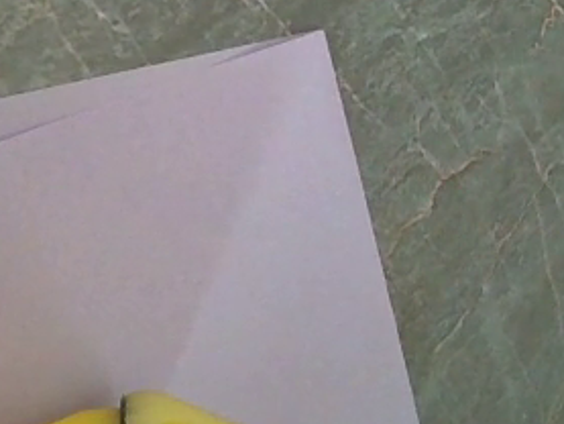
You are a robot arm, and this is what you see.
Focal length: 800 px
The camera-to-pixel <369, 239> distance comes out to twelve centimetres.
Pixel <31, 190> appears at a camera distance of nine centimetres.
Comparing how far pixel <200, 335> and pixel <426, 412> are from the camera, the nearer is pixel <200, 335>.
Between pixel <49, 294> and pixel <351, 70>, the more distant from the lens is pixel <351, 70>.
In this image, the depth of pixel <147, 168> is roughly ten centimetres.
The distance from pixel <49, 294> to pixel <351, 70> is six centimetres.
